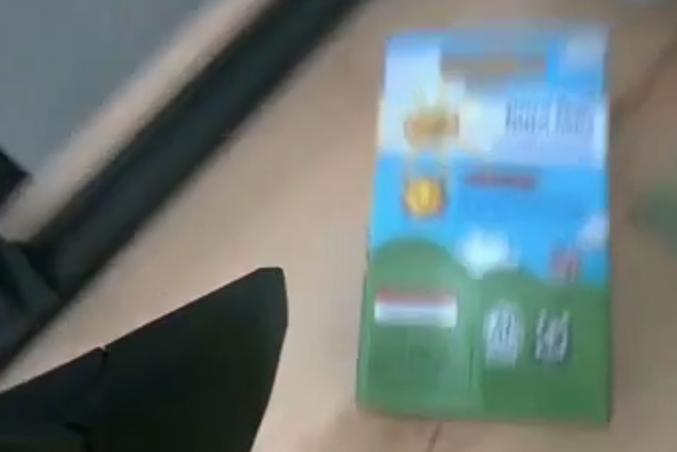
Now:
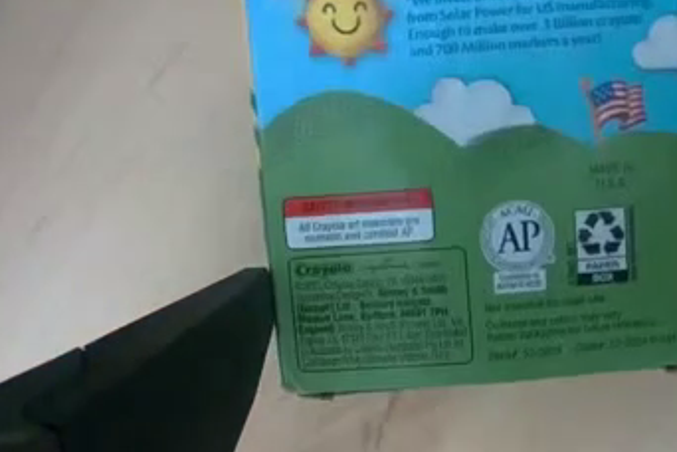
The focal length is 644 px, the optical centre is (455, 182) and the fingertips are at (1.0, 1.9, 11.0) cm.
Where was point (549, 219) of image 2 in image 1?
[521, 323]
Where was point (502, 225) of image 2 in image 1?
[494, 323]
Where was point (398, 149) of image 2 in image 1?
[442, 272]
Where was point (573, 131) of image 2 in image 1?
[539, 273]
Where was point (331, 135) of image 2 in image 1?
[407, 259]
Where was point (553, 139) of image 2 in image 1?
[528, 276]
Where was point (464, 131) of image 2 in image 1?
[480, 266]
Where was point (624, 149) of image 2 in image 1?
[567, 287]
